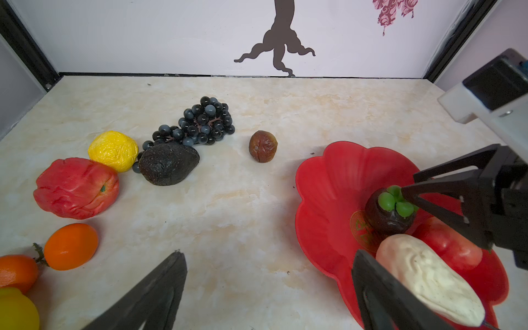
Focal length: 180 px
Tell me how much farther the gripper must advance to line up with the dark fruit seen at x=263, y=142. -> 8.8 inches along the approach axis.
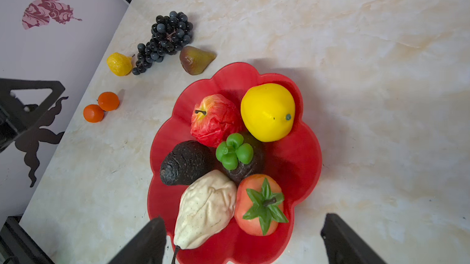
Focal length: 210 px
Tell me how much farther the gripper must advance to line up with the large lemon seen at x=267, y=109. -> 5.7 inches along the approach axis.
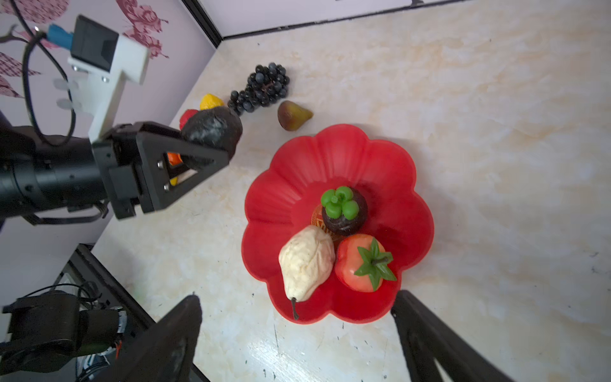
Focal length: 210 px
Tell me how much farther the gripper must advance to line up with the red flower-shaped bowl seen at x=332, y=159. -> 10.5 inches along the approach axis.
